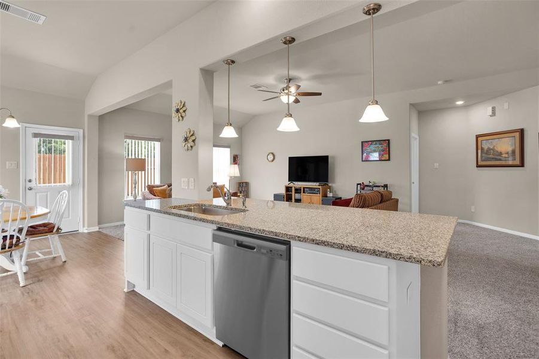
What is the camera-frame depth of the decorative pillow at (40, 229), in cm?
341.1
